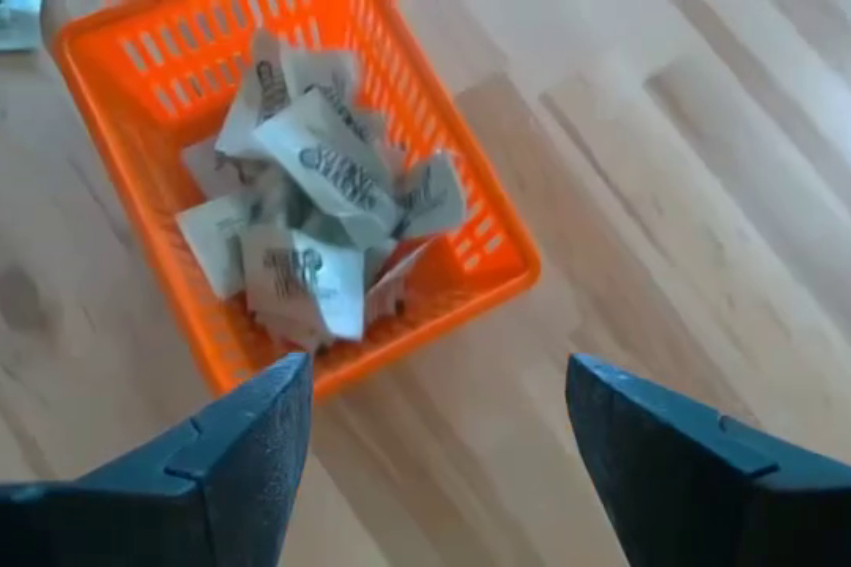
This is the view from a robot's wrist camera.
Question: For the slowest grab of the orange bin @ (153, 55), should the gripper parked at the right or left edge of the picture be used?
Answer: right

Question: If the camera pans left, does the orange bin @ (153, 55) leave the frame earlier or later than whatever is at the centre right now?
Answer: later

